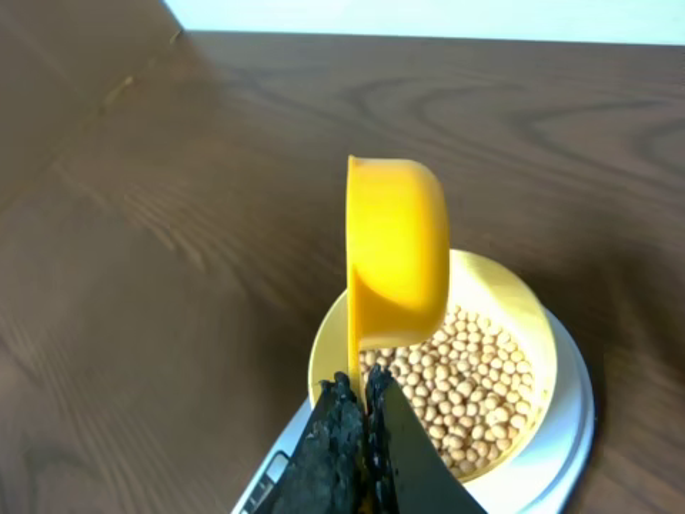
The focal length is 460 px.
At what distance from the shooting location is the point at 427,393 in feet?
0.787

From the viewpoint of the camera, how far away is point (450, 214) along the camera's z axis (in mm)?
364

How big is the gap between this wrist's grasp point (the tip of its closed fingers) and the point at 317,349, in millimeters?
152

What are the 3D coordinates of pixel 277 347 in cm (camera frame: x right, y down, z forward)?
(-5.0, 7.1, 36.2)

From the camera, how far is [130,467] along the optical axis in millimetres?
358

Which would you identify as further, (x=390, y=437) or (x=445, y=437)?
(x=445, y=437)

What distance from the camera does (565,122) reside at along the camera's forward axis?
36.6 centimetres

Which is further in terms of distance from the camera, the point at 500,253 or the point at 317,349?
the point at 500,253

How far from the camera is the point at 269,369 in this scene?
0.355m

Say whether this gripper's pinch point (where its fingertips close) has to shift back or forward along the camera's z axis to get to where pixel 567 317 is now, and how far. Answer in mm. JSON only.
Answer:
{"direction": "forward", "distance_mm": 188}

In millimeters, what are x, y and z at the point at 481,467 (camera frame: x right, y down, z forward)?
(64, 97, 211)

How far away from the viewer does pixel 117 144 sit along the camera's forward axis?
2.251ft

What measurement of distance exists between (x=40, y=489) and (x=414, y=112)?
1.533 ft

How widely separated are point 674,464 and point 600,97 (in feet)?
0.898

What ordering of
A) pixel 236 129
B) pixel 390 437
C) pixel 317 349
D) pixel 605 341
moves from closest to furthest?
pixel 390 437 < pixel 317 349 < pixel 605 341 < pixel 236 129

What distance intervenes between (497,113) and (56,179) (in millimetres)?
650

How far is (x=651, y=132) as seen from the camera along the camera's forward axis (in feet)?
1.080

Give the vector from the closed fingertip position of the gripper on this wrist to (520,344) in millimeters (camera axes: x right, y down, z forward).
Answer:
(91, 11, 143)

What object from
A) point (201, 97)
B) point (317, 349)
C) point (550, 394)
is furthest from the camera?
point (201, 97)

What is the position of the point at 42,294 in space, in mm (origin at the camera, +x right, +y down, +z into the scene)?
(-354, 45, 546)

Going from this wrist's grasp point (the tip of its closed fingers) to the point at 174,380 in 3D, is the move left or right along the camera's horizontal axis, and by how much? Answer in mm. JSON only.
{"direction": "left", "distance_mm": 141}

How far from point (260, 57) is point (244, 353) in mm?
459

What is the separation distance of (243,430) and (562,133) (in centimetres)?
33.2

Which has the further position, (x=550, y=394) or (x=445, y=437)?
(x=445, y=437)

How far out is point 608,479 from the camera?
0.230m

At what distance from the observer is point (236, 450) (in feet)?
1.075

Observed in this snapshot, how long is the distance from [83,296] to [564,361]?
483 millimetres
